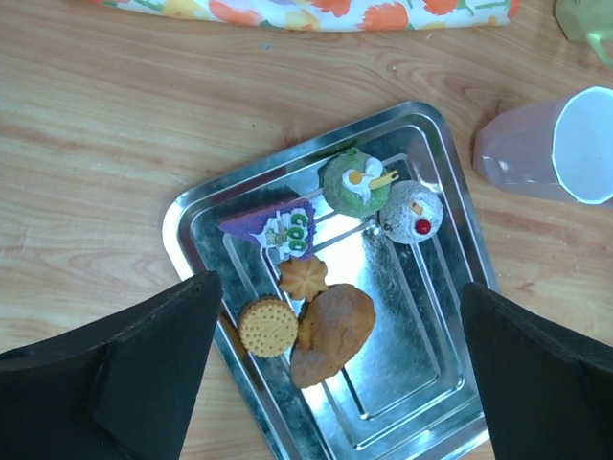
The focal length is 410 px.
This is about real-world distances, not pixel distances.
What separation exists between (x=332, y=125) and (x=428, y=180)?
0.332 feet

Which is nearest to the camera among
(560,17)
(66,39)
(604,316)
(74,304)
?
(66,39)

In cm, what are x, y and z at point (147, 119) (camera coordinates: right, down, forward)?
(-11.7, -8.2, 31.8)

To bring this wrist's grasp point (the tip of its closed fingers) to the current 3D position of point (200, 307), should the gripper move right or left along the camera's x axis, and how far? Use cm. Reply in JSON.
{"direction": "left", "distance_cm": 4.5}

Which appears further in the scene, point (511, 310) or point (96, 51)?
point (96, 51)

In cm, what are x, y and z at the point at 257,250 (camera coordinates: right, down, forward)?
(-4.0, 1.7, 34.5)

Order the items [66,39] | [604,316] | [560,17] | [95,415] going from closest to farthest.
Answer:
[95,415] → [66,39] → [560,17] → [604,316]

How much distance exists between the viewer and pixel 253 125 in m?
0.334

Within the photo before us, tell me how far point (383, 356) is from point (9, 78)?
1.192 ft

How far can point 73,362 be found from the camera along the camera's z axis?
7.3 centimetres

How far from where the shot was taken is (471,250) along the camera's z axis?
384 millimetres

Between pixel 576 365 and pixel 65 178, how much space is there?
0.332 metres

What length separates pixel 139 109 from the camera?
1.035ft

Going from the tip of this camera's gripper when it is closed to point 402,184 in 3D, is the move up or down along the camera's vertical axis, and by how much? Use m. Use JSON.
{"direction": "up", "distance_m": 0.059}

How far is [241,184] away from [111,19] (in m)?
0.146

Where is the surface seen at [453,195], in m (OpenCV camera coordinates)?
(0.136, -0.032, 0.372)

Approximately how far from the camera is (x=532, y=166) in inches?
11.65

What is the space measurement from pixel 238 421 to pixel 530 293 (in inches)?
12.39

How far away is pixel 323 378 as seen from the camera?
14.02 inches

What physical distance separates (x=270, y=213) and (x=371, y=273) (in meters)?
0.116

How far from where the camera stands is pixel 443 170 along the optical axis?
0.368 meters

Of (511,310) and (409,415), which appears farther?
(409,415)

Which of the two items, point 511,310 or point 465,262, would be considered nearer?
point 511,310

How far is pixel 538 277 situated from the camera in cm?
41.5

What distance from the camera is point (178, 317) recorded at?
11.4cm

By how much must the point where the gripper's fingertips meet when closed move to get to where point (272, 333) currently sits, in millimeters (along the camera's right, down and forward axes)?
(-40, 65, 196)

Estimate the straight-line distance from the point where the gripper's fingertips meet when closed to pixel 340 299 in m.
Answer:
0.207
